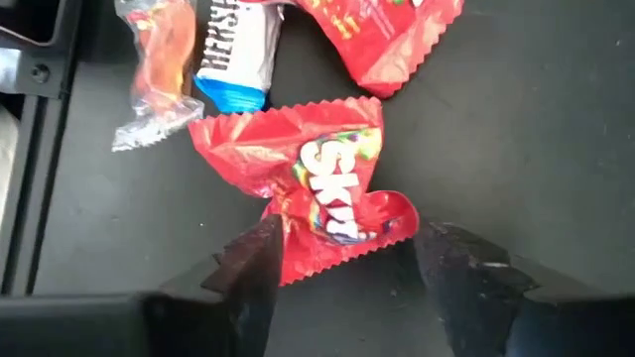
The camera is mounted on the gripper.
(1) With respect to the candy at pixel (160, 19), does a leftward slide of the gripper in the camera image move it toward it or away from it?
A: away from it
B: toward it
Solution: B: toward it
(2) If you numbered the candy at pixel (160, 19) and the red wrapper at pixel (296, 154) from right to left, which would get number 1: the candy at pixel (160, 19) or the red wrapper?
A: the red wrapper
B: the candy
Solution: A: the red wrapper
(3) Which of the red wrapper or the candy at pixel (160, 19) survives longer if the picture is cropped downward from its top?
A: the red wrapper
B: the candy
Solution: A: the red wrapper
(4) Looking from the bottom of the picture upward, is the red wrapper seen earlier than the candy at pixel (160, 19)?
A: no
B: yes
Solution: B: yes
